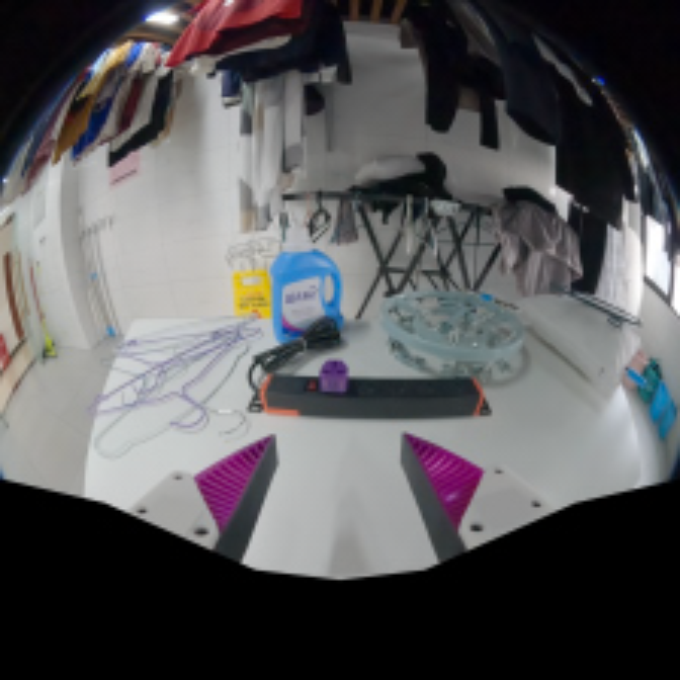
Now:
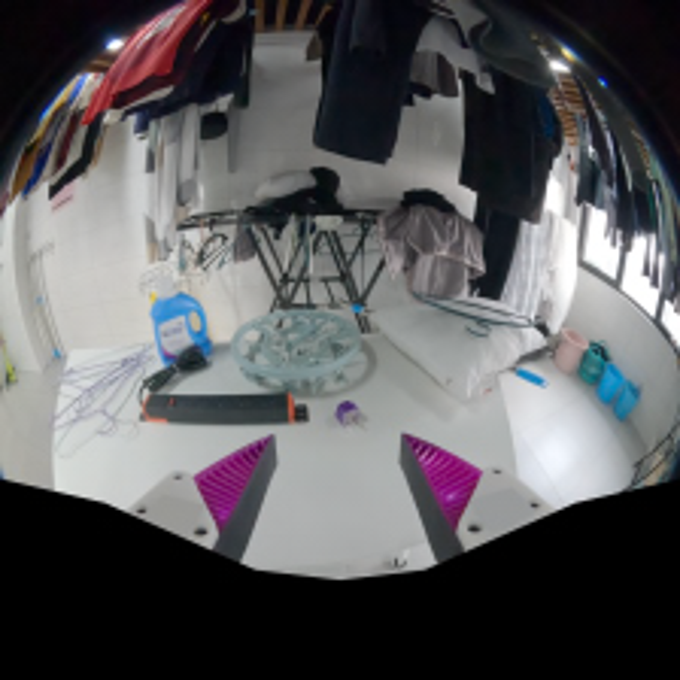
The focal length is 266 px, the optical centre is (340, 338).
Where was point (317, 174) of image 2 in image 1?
[424, 160]
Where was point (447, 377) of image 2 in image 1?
[600, 367]
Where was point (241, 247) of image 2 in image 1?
[344, 228]
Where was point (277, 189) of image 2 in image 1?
[384, 171]
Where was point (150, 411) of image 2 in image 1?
[270, 398]
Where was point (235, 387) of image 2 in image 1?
[390, 370]
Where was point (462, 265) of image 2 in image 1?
[565, 266]
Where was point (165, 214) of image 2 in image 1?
[267, 178]
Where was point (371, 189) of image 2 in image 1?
[470, 183]
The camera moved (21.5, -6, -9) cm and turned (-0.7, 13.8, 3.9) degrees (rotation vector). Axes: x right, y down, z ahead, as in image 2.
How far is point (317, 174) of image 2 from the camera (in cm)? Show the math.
In image 1: (424, 160)
Lens distortion: too large to triangulate
Estimated depth ~ 117.7 cm
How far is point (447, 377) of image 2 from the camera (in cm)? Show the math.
In image 1: (600, 367)
Lens distortion: too large to triangulate
Estimated depth ~ 53.9 cm
